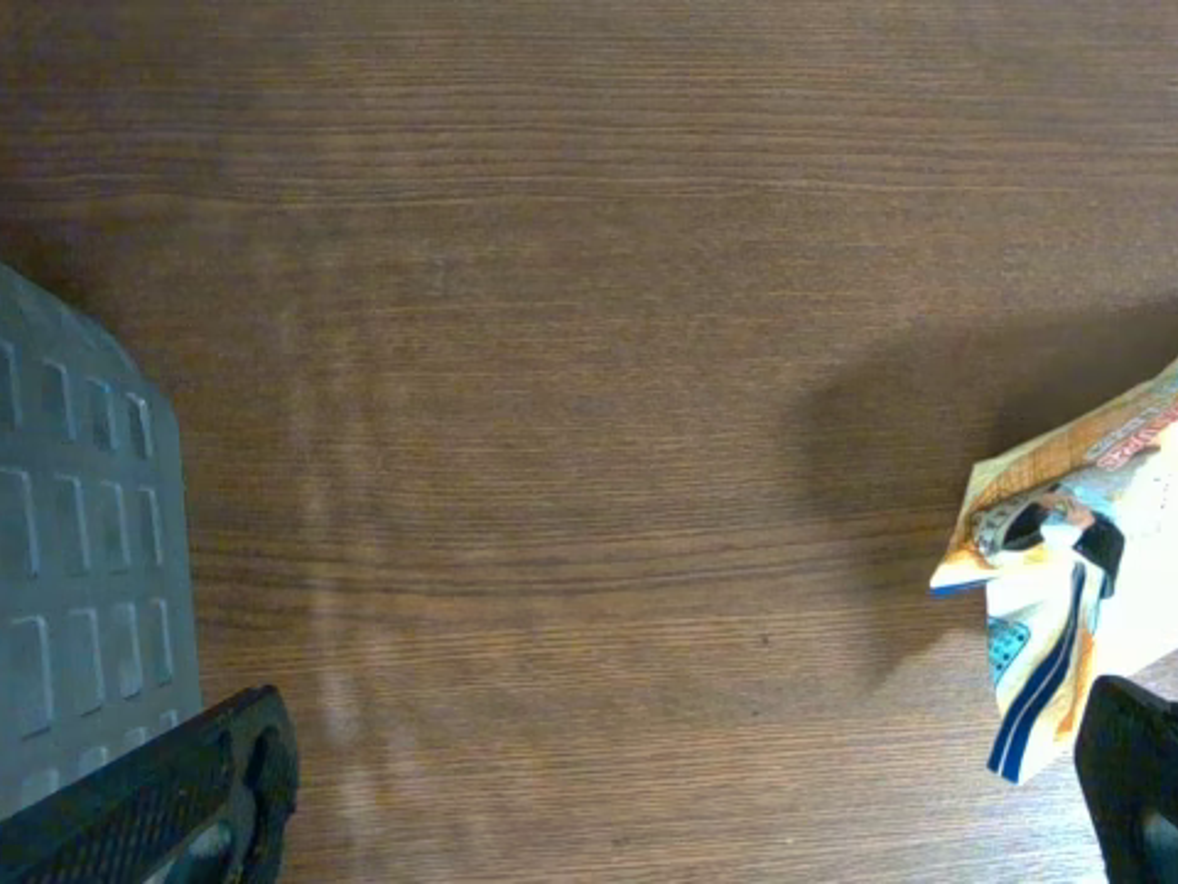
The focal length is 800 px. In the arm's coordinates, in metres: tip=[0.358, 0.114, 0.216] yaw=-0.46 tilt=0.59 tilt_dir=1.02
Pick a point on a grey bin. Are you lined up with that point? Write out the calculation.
Grey bin: at (47, 602)
Where the gripper would land: (652, 603)
Gap right in the picture ≈ -0.165 m
Gap up in the picture ≈ 0.005 m
Picture right, in the arm's axes = (cos(yaw), sin(yaw)) = (cos(-0.46), sin(-0.46)) = (0.896, -0.444)
Picture up, in the arm's axes = (-sin(yaw), cos(yaw)) = (0.444, 0.896)
Move = gap right × picture right + gap up × picture up = -0.165 × (0.896, -0.444) + 0.005 × (0.444, 0.896) = (-0.146, 0.078) m
Target = tip + move = (0.358, 0.114) + (-0.146, 0.078) = (0.212, 0.192) m
Length of the move = √((-0.146)² + 0.078²) = 0.166 m
Lined up (within 0.02 m)? 0.166 ≥ 0.02, so no
